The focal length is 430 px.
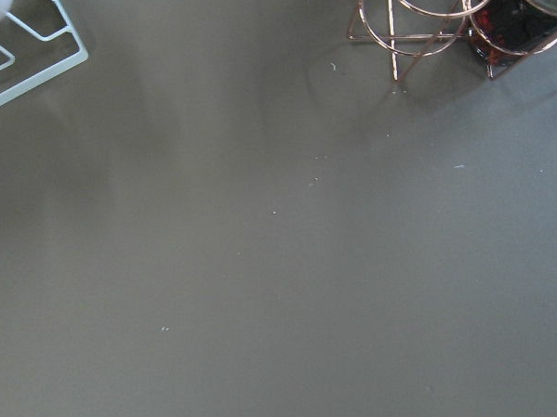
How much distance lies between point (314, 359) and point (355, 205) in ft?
0.47

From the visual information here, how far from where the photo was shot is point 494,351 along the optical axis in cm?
38.7

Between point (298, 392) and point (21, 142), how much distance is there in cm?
33.7

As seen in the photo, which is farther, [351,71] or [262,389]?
[351,71]

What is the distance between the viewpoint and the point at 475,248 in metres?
0.39

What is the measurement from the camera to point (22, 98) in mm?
396

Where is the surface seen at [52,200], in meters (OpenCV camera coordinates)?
(-0.205, -0.008, 0.389)

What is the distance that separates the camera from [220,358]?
0.38 metres

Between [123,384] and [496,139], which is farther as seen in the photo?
[496,139]

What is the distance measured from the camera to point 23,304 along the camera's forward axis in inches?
15.02

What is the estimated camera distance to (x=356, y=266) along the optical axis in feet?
1.28

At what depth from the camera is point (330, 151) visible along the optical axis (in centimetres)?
39.7

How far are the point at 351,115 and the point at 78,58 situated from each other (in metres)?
0.26

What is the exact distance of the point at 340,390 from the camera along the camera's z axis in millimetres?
381

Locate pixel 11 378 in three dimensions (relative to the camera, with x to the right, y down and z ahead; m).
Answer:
(-0.236, 0.151, 0.376)

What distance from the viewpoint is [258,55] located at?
40.4cm

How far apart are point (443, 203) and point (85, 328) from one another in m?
0.34

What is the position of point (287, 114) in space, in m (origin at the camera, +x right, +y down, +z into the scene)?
(0.009, -0.086, 0.399)

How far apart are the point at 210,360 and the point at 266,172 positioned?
0.18 m

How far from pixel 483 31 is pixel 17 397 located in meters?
0.51
